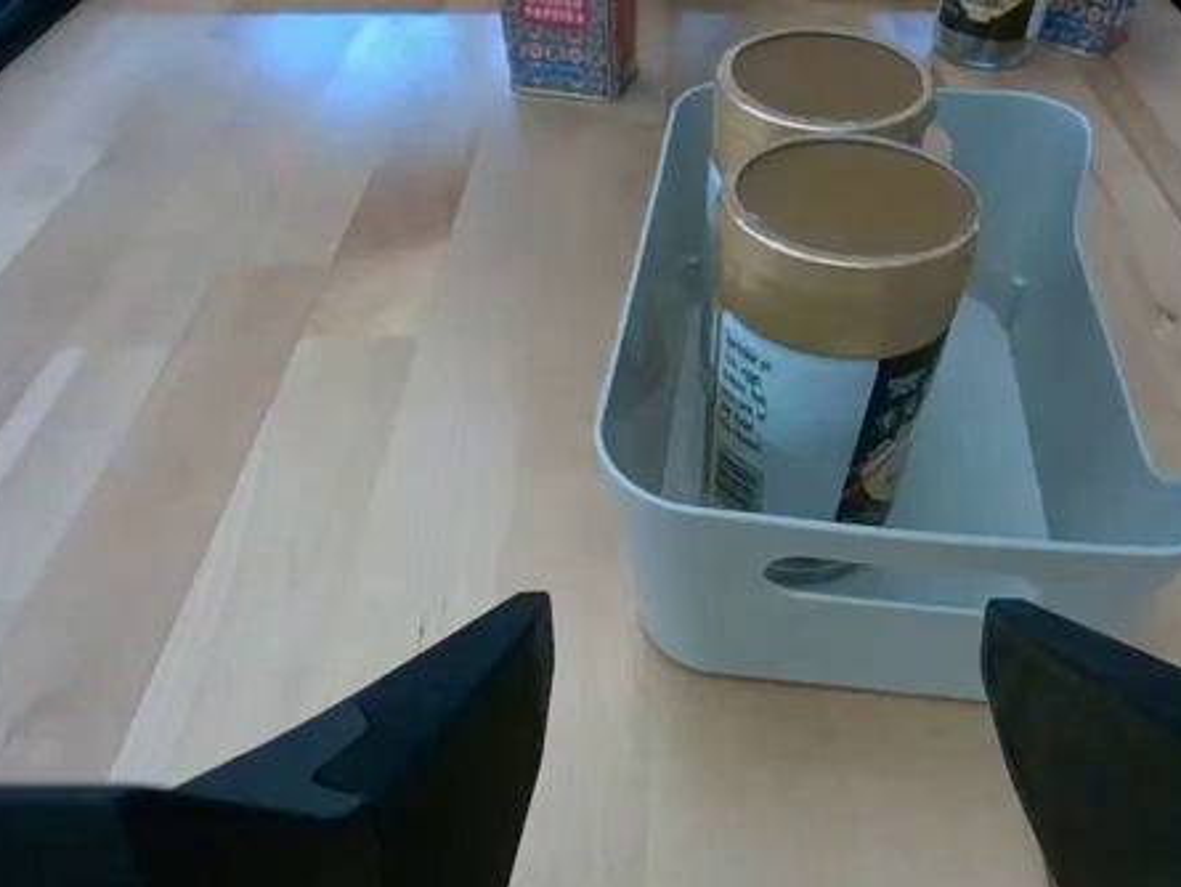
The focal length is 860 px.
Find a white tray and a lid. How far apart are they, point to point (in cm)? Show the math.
White tray: pixel (1041, 516), depth ≈ 27.4 cm
Lid: pixel (847, 211), depth ≈ 18.9 cm
Gap across the image ≈ 10.6 cm
Depth gap = 27.4 − 18.9 = 8.5 cm
Straight-line distance = √(gap across the image² + depth gap²) = √(10.6² + 8.5²) = 13.6 cm
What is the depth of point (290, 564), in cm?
26.8
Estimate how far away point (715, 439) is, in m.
0.233
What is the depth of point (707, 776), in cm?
22.4
